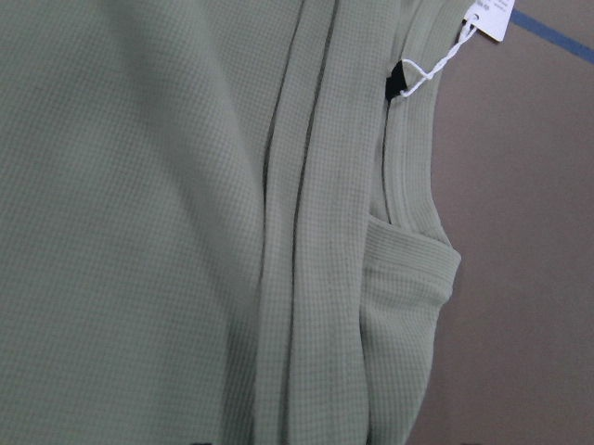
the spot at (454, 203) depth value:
8.5 inches
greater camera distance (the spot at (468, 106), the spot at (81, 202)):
The spot at (468, 106)
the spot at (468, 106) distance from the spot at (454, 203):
2.2 inches
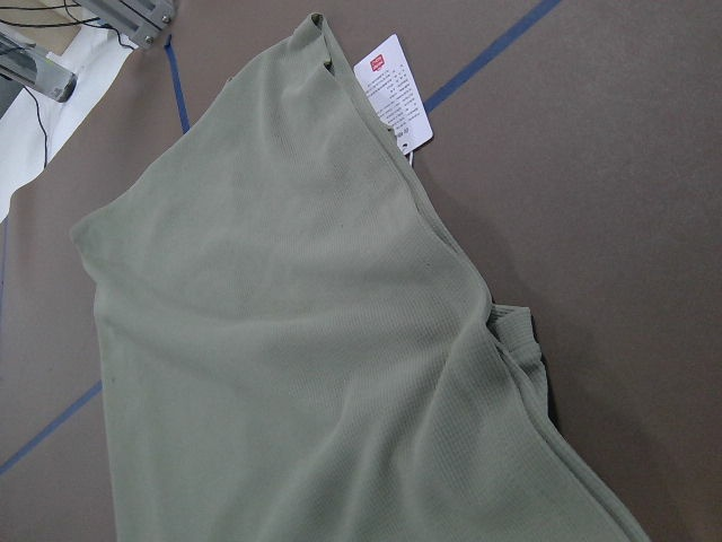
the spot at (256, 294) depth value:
14.9 inches
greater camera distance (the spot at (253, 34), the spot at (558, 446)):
The spot at (253, 34)
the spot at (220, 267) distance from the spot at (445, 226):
7.7 inches
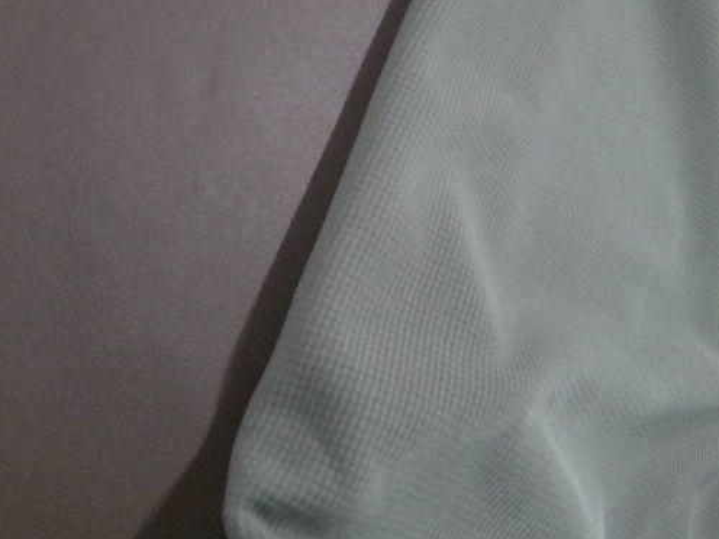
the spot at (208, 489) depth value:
5.8 inches
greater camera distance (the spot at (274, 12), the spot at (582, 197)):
The spot at (582, 197)
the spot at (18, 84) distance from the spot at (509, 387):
5.7 inches
